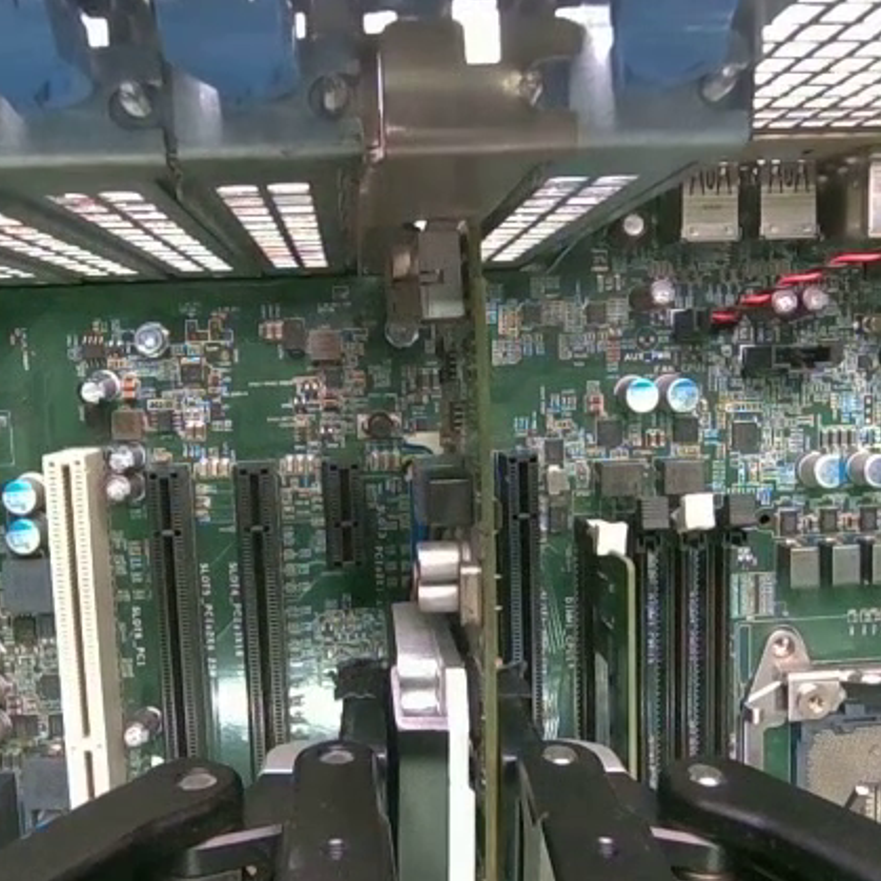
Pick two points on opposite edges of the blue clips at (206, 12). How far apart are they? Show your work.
Real size ≈ 1.2 cm
Opposite edges: (157, 19), (288, 3)
Size in pixels = √((288 − 157)² + (19 − 3)²) = 132 px
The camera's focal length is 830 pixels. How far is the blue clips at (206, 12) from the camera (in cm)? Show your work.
Distance from the camera = focal length × real size / size in pixels = 830 × 1.2 / 132 = 7.5 cm
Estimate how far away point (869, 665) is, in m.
0.208
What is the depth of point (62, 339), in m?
0.193
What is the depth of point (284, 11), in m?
0.075
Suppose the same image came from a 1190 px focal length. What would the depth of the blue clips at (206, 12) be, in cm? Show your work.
Distance from the camera = focal length × real size / size in pixels = 1190 × 1.2 / 132 = 10.8 cm
